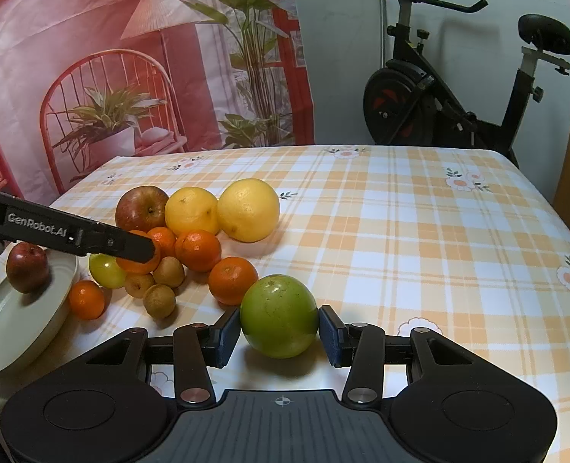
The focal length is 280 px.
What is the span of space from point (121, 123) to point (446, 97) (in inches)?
44.74

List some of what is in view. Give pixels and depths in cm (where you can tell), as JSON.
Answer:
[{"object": "cream plate", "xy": [10, 322]}, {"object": "mandarin", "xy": [86, 298], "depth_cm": 19.6}, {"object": "exercise bike", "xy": [444, 105]}, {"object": "red apple", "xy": [27, 267]}, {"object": "green round fruit", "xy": [279, 314], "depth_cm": 12.4}]

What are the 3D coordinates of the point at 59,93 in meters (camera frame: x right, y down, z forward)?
(-0.593, -0.381, 0.508)

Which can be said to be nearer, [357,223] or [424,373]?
[424,373]

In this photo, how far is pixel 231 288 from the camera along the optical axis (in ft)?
0.628

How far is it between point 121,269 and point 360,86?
1.523 m

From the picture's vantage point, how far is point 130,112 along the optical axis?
2.194 ft

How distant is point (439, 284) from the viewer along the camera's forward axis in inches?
7.37

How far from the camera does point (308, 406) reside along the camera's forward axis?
0.053m

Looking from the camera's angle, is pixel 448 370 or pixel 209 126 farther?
pixel 209 126

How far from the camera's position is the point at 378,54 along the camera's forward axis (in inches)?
51.53

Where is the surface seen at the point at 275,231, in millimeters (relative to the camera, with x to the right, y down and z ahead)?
(-9, 0, 272)

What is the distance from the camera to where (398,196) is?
0.952ft

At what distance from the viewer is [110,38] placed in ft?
1.723

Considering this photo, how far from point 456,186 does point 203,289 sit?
30.0 centimetres

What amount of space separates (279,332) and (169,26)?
0.865 m

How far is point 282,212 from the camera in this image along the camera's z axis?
29.8 cm

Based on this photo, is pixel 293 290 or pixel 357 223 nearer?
pixel 293 290
